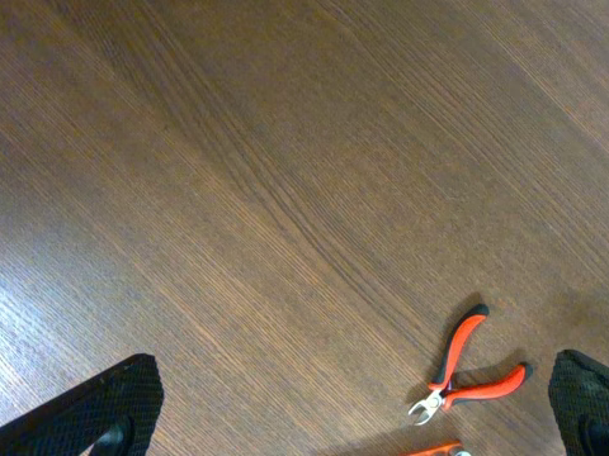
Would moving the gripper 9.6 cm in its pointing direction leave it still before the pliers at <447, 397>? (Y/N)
Y
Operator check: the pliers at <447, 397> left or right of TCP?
right
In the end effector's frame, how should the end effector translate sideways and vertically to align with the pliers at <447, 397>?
right: 7.2 cm / down: 19.7 cm
